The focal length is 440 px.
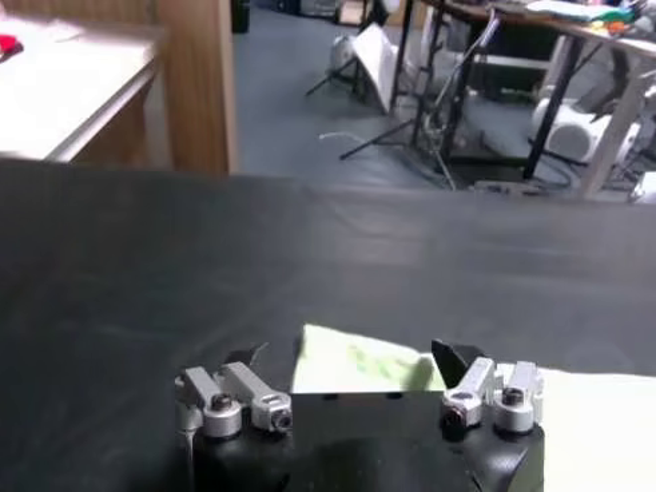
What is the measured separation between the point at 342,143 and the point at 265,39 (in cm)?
242.8

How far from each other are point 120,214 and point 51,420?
16.0 cm

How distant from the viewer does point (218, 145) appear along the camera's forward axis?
85.3 centimetres

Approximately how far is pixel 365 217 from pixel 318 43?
4.515 m

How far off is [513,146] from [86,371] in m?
2.820

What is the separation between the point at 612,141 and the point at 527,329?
4.915 feet

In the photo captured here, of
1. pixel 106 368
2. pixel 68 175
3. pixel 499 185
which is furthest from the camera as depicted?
pixel 499 185

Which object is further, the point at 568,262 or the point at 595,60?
the point at 595,60

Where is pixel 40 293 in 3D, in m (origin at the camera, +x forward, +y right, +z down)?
(0.246, -0.160, 0.026)

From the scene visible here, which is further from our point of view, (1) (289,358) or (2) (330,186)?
(2) (330,186)

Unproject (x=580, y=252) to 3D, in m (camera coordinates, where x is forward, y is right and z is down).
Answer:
(0.332, 0.195, 0.005)

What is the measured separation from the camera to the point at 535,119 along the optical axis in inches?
105.61

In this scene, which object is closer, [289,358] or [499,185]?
[289,358]

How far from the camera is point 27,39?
0.645 metres

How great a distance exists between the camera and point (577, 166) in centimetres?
237.8

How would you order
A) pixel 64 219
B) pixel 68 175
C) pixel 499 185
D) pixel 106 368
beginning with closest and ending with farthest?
pixel 106 368 < pixel 64 219 < pixel 68 175 < pixel 499 185

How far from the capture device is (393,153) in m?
2.399

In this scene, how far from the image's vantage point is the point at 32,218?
0.983ft

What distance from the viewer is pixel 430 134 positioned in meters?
2.233

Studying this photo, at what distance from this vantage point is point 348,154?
7.548 ft

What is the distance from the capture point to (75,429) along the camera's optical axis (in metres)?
0.187

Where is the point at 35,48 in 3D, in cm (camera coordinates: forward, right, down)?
(62.4, -41.4, -27.8)

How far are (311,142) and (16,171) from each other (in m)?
2.152
